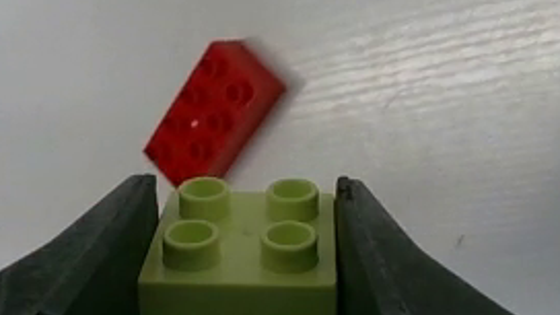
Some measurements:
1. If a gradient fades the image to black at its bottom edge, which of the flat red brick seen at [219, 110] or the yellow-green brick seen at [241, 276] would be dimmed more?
the yellow-green brick
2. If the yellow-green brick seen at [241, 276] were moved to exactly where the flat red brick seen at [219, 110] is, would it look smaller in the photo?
yes
